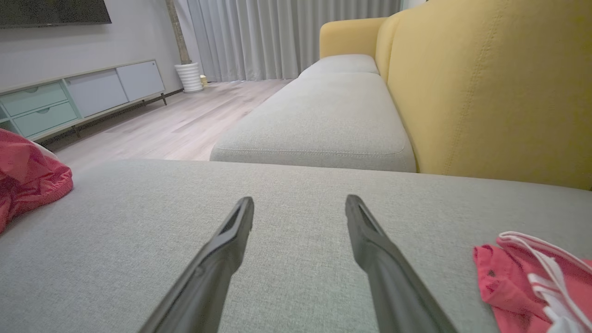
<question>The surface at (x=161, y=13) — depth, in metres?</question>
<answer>2.893m</answer>
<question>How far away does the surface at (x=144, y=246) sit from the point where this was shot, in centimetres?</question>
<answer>26.9cm</answer>
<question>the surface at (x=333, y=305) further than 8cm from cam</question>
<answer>yep</answer>
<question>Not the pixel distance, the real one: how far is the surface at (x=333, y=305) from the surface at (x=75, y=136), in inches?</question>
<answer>110.4in</answer>
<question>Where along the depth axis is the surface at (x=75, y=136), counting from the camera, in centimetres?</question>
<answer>201.5cm</answer>
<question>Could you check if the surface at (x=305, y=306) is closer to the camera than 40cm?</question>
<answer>yep</answer>
